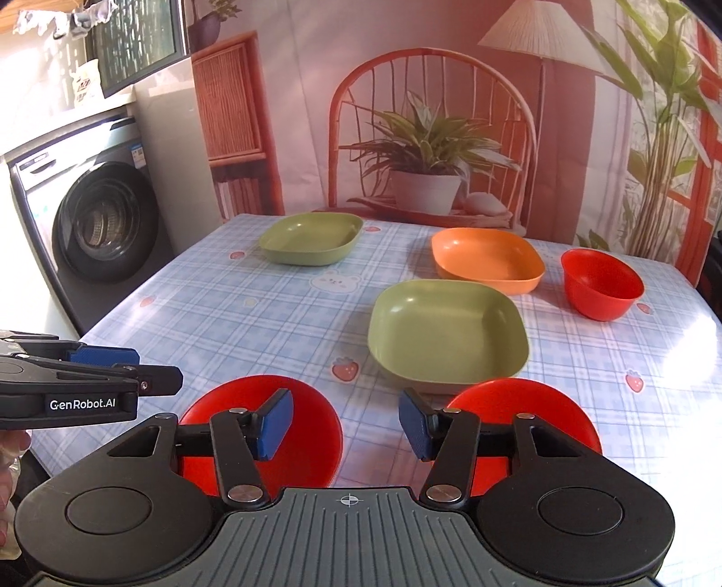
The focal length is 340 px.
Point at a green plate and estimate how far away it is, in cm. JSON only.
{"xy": [314, 239], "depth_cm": 53.7}
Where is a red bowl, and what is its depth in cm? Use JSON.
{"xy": [307, 459], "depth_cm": 22.0}
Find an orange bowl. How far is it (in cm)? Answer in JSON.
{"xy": [497, 259], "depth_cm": 44.5}
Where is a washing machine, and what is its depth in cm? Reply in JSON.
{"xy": [84, 194], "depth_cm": 92.3}
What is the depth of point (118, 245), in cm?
117.1
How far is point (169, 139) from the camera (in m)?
1.133
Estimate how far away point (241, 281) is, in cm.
46.0
